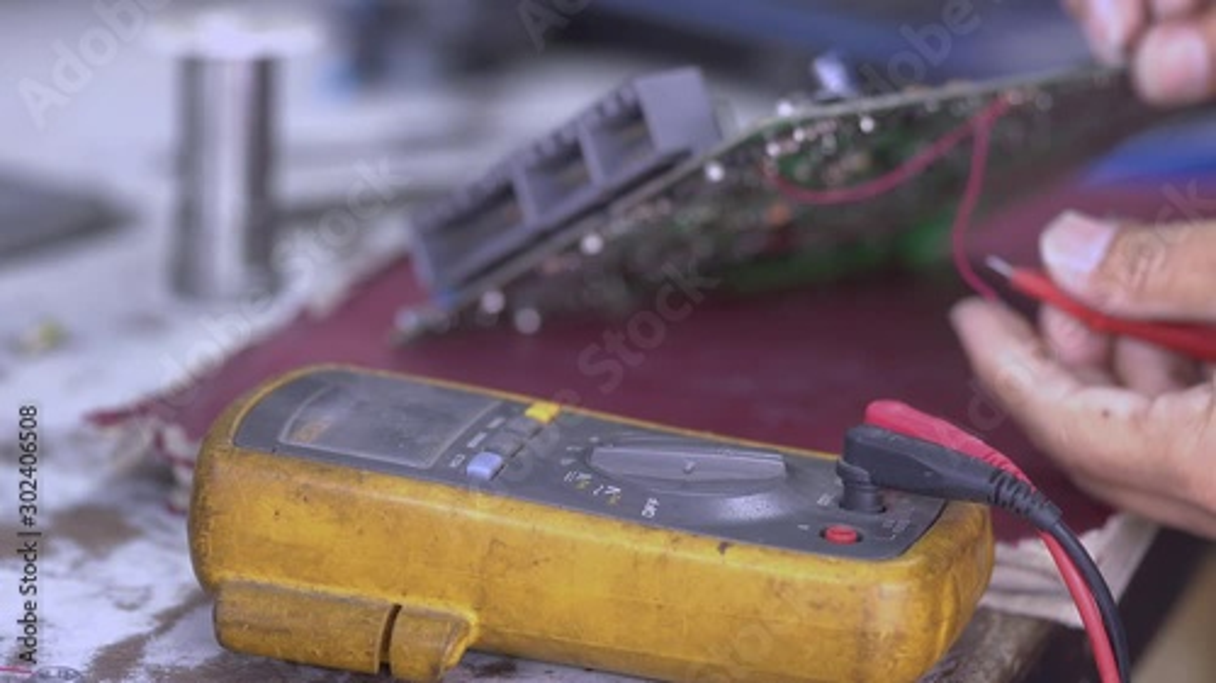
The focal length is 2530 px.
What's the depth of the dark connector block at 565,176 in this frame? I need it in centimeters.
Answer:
Maybe 68.7 cm.
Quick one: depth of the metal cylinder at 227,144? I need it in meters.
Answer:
The metal cylinder at 227,144 sits about 0.779 m away.
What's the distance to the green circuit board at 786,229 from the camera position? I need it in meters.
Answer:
Looks like 0.754 m.
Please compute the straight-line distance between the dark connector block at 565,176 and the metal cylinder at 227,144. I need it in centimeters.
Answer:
Straight line: 14.1 cm.
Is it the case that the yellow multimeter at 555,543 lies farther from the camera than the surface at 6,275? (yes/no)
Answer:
no
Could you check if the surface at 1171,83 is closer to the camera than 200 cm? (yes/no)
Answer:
yes
